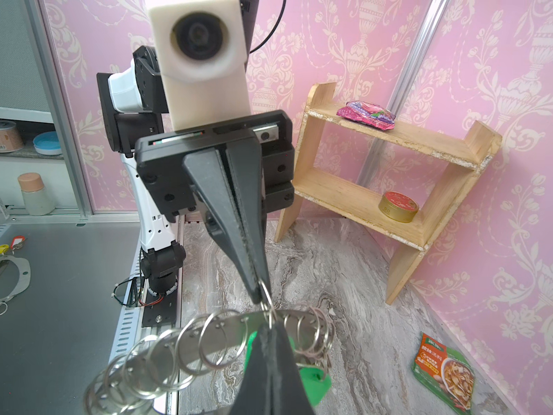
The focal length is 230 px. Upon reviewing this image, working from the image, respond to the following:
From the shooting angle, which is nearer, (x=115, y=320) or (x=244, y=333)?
(x=244, y=333)

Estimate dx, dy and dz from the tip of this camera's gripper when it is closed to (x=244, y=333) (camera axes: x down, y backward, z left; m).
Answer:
(0.006, -0.014, 0.012)

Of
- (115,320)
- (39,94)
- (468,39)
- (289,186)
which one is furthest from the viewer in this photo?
(468,39)

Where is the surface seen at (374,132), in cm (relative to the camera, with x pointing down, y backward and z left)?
(-16.1, -53.6, -22.4)

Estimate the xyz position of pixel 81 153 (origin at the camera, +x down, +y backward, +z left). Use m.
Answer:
(-0.148, -0.656, 0.566)

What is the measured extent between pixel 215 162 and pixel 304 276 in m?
0.650

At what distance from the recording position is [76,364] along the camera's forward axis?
43.8cm

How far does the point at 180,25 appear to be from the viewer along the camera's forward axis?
0.082 m

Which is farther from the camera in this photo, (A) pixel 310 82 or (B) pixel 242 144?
(A) pixel 310 82

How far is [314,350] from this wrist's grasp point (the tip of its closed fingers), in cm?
4.2

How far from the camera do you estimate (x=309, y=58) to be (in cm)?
69.9

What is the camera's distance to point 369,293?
0.729 meters

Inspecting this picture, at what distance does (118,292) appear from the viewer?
0.561 meters

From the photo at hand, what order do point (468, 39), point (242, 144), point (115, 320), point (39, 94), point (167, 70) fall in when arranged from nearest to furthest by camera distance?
point (167, 70) → point (242, 144) → point (115, 320) → point (39, 94) → point (468, 39)

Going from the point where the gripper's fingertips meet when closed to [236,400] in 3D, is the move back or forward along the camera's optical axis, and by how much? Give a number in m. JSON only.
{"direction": "back", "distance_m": 0.035}

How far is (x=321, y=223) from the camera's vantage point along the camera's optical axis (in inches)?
37.92

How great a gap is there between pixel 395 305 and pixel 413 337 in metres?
0.089

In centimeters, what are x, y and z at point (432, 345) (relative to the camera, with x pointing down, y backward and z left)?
(33.1, -61.6, -40.1)

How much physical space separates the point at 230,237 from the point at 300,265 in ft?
2.203

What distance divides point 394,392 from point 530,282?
1.252ft

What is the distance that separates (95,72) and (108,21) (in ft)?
0.382

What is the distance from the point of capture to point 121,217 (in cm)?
75.5

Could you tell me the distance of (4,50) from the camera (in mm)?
532

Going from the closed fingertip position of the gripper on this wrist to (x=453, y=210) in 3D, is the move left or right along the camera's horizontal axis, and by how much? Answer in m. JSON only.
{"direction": "right", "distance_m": 0.397}

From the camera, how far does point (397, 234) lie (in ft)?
2.020

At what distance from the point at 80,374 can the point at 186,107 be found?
1.806ft

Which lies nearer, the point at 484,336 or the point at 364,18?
the point at 484,336
